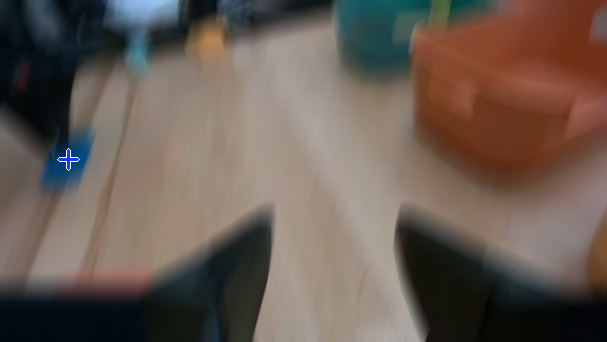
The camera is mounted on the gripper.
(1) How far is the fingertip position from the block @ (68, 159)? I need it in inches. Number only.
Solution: 12.6
